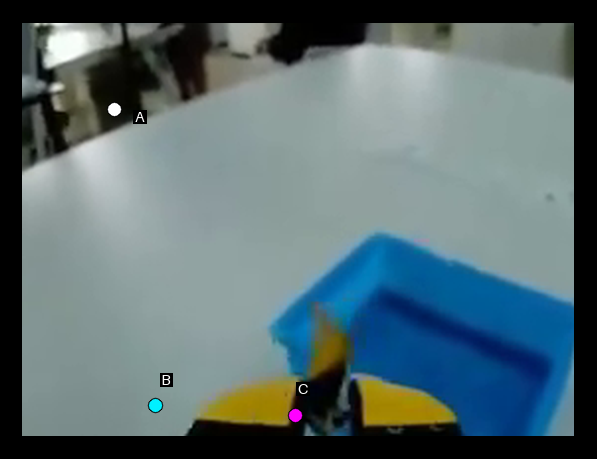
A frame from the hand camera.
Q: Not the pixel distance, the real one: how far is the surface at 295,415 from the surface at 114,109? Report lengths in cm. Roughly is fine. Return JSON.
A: {"result_cm": 254}
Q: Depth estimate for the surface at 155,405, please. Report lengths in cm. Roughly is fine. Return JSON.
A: {"result_cm": 27}
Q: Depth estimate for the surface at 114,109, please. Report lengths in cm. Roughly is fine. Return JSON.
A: {"result_cm": 225}
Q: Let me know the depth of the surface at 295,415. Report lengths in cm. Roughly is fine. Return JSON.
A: {"result_cm": 9}
